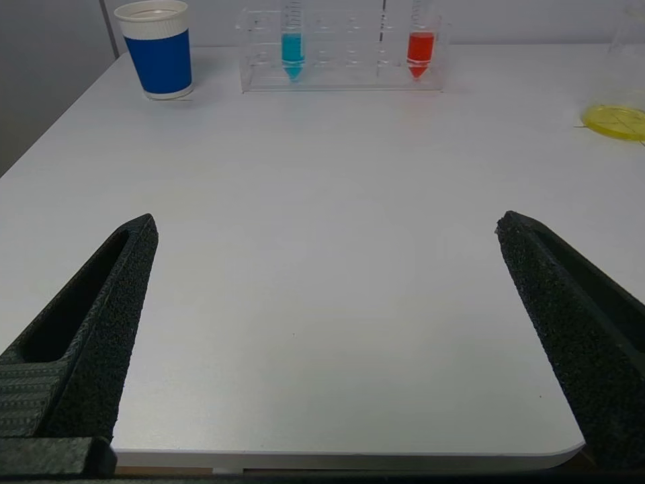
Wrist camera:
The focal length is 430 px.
> In three-dimensional space, how far apart are the point at (251, 186) and the point at (423, 446)? Roughly is fine.
241 millimeters.
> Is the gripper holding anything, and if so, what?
No, it isn't holding anything.
> Report the depth value at the point at (620, 418). Roughly is fine.
78 millimeters.
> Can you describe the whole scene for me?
Two dark gripper fingers reach in from the sides over a mostly empty white tabletop. Along the far side are a paper cup, a clear rack holding two tubes of coloured liquid, and a clear container with some liquid at the bottom, partly cut off at the right. A pale wall stands behind the table.
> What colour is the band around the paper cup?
Blue
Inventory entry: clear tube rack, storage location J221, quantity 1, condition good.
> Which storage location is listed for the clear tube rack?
J221
